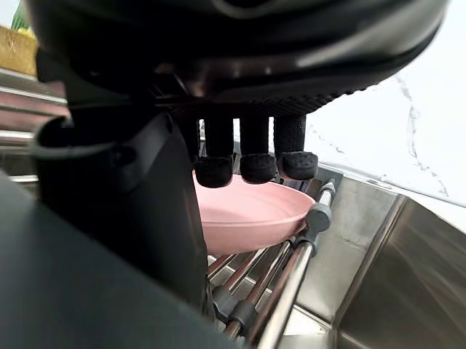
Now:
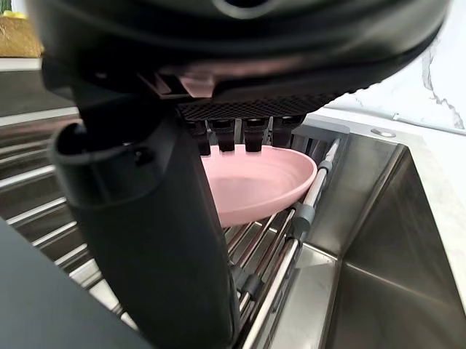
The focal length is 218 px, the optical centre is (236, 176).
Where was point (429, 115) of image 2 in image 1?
[414, 180]
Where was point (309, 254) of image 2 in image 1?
[298, 319]
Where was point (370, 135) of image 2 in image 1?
[367, 183]
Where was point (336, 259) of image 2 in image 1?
[329, 328]
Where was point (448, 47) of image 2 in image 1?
[430, 121]
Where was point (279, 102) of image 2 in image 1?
on the gripper
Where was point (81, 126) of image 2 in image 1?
on the gripper
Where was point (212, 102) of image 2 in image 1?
on the gripper
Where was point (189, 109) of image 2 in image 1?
on the gripper
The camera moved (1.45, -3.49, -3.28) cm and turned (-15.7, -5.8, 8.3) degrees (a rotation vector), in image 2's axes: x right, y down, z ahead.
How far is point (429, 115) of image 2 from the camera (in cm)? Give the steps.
Same point in image 1: (414, 180)
Lens distortion: small
Without the rotation = (414, 180) rotated by (15.7, 5.8, -8.3) degrees = (459, 84)
Shift in y = 84 − 115 = -31 px
Pixels from centre = 84 − 176 = -92 px
Depth = (focal length × move down − pixels from centre × move ahead) / shift = (218 × (-3.49) − (-92) × (-3.28)) / (-31) = (-760.82 − 301.76) / (-31) = -1062.58 / (-31) = 34.3 cm
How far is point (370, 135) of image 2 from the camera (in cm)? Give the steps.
Same point in image 1: (367, 183)
Lens distortion: small
Without the rotation = (367, 183) rotated by (15.7, 5.8, -8.3) degrees = (401, 97)
Shift in y = 97 − 135 = -38 px
Pixels from centre = 97 − 176 = -79 px
Depth = (focal length × move down − pixels from centre × move ahead) / shift = (218 × (-3.49) − (-79) × (-3.28)) / (-38) = (-760.82 − 259.12) / (-38) = -1019.94 / (-38) = 26.8 cm
